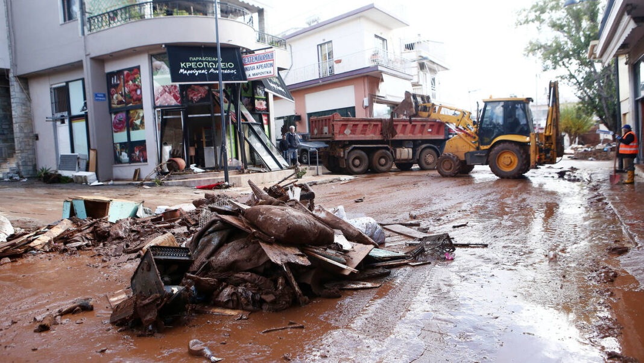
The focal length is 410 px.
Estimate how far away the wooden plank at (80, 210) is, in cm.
715.2
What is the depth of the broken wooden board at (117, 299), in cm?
367.8
